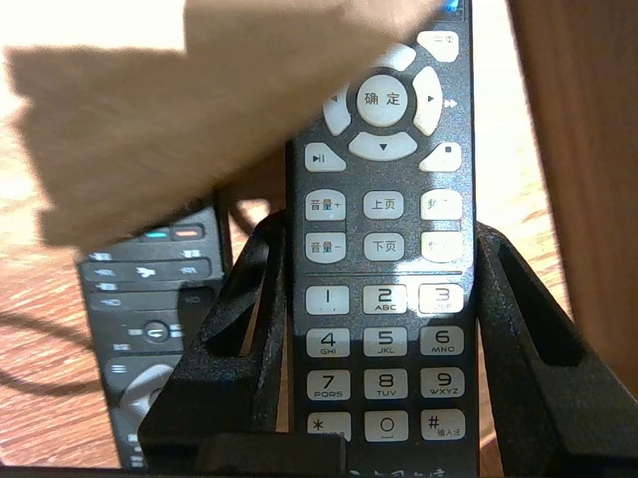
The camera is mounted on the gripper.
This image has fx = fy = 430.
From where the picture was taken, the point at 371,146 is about 92 millimetres away.
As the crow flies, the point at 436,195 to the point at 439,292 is 21 millimetres.
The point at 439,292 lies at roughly 92 millimetres from the camera.
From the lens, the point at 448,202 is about 92 millimetres away.
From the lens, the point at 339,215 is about 93 millimetres away.
